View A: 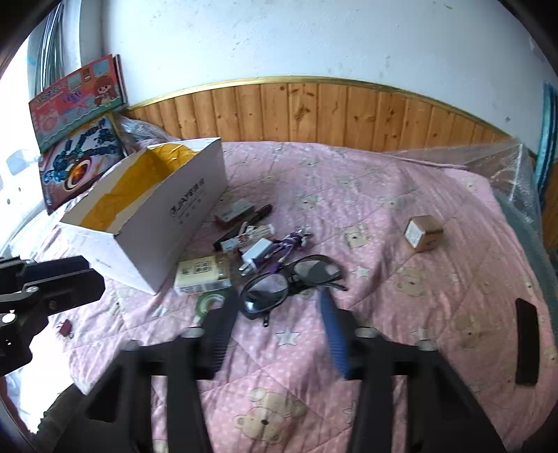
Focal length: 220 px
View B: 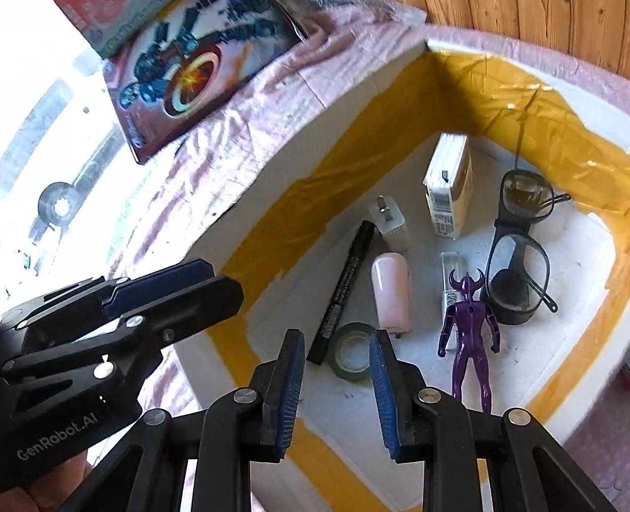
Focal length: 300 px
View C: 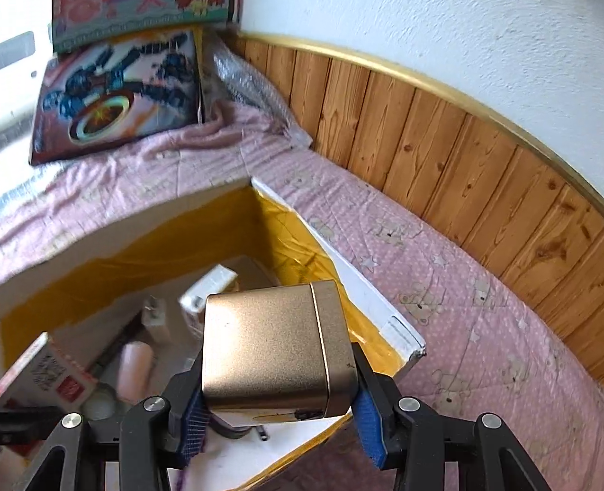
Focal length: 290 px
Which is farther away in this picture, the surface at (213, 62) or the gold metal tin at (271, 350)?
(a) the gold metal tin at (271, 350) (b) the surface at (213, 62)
b
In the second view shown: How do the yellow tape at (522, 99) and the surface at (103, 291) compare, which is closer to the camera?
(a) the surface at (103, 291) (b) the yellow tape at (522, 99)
a
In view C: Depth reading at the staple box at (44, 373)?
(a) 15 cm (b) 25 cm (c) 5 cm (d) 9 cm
d
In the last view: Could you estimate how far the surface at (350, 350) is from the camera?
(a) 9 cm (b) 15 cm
a
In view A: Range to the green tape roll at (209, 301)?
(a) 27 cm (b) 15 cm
a
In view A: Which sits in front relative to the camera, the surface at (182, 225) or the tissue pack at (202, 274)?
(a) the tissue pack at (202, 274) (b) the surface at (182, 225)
a
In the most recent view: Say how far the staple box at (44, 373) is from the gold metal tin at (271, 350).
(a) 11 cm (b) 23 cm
a
